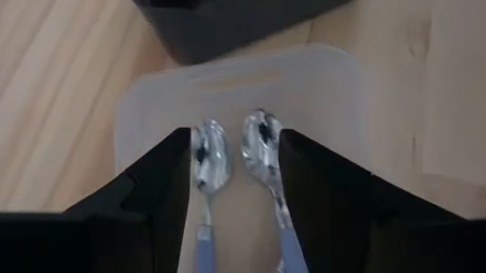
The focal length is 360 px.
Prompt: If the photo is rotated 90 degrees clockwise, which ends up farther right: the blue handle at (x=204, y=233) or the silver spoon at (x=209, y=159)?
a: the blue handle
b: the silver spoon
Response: b

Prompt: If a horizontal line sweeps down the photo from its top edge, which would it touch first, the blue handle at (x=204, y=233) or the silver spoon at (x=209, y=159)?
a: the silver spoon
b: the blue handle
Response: a

